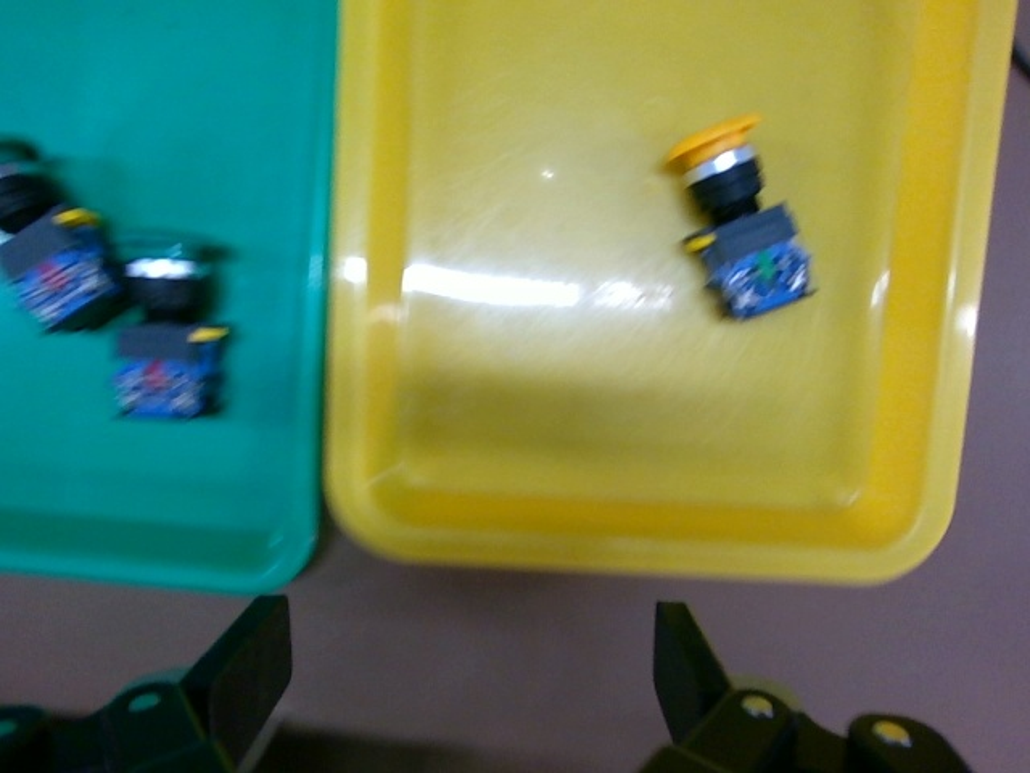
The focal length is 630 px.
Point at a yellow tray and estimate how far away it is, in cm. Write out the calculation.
Position in the image: (549, 401)
Opposite edges: (335, 268), (977, 292)
Size in pixels = √((977 - 335)² + (292 - 268)²) = 642 px
True size ≈ 26.3 cm
Distance from the camera = focal length × true size / size in pixels = 630 × 26.3 / 642 = 25.8 cm
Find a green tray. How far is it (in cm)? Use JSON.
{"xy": [181, 116], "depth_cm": 27.5}
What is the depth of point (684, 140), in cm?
27.6
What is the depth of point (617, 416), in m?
0.29
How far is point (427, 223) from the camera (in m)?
0.28
